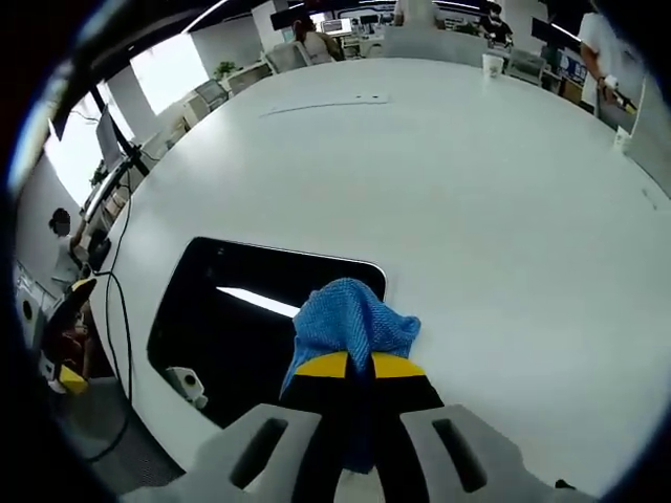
Can you tell how far point (504, 156) is from the camera in m? A rough figure will do. Digits only.
0.21
Which has more distance from the camera: point (435, 187) or point (514, 236)?
point (435, 187)
Tell me the distance from the viewpoint to point (424, 143). Give it in m. A rough figure will do. Digits only.
0.24
What's the camera's distance to point (462, 222) in m? A rough figure will do. Digits only.
0.17
What's the depth to point (250, 75) in m? A rough figure will do. Digits only.
2.48
I want to know how far point (464, 139) is from the camera. Give it in m. A rough figure will do. Digits only.
0.24
